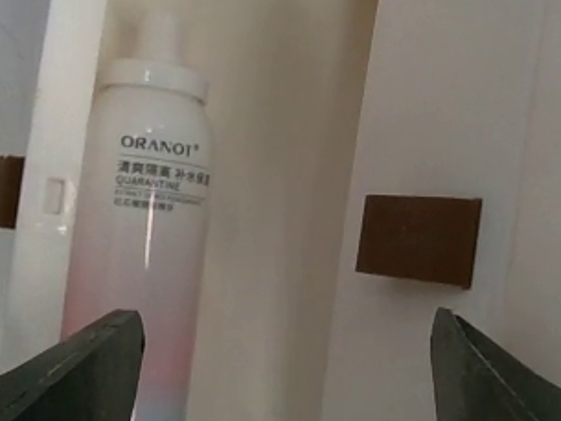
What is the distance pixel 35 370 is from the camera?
0.107 metres

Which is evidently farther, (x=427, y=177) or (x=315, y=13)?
(x=315, y=13)

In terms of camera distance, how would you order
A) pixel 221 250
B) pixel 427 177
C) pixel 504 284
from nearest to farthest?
pixel 504 284
pixel 427 177
pixel 221 250

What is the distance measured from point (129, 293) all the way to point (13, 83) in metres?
0.154

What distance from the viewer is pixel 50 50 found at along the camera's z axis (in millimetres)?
186

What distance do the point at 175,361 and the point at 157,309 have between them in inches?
0.70

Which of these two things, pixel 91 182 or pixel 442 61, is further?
pixel 91 182

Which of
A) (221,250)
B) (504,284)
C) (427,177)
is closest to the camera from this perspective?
(504,284)

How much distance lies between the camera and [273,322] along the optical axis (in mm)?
272

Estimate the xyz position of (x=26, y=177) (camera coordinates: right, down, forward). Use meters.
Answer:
(-0.063, -0.008, 0.183)

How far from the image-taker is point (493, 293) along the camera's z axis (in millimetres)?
145

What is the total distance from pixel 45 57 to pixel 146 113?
38 mm

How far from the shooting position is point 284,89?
273mm

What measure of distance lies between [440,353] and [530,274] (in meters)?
0.023

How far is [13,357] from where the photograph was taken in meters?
0.181

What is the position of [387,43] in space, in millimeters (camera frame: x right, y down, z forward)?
(30, -47, 204)

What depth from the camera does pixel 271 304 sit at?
0.891 feet

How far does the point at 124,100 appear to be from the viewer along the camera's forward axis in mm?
219

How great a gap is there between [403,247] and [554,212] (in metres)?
0.043

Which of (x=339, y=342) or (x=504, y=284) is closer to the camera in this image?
(x=504, y=284)

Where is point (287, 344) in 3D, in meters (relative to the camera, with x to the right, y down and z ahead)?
(0.003, 0.051, 0.273)

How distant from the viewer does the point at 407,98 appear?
0.188 m

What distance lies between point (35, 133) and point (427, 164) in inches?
3.85
